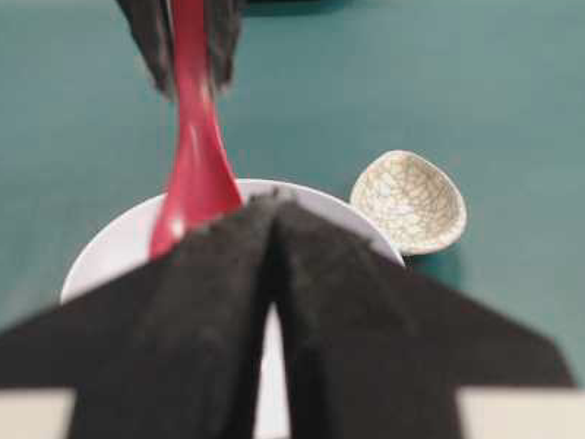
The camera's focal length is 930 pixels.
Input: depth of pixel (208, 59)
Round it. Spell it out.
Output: Twenty-seven centimetres
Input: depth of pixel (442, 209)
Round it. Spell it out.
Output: Fifty-three centimetres
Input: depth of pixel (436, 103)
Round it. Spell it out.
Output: Sixty-four centimetres
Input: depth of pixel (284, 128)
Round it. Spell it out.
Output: Sixty-two centimetres
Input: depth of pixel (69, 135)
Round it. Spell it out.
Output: Sixty-two centimetres
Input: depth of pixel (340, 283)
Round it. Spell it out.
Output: Eight centimetres
